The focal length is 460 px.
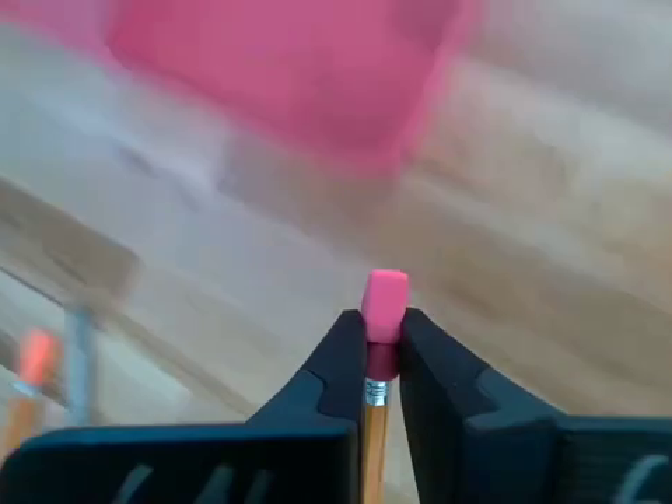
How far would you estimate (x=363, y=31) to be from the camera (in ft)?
0.638

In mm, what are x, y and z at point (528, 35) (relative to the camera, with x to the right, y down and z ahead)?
(77, -87, 180)

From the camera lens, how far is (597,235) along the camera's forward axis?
0.175 meters

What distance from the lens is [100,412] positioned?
218 mm

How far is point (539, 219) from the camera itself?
0.587 ft

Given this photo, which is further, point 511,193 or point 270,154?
point 270,154

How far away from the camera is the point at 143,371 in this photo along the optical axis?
0.700 ft

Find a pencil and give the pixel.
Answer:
[375, 408]

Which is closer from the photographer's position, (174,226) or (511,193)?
(511,193)

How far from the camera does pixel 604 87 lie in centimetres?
17.4

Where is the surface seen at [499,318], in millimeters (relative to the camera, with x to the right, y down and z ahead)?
(66, 27, 181)

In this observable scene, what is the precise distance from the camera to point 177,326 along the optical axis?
0.690 ft

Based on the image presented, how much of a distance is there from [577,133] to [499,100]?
0.033 metres

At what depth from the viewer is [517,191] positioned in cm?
18.1

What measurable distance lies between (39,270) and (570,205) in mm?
252

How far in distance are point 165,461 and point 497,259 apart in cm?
16.7

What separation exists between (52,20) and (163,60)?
0.219ft

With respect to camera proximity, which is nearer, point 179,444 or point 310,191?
point 179,444
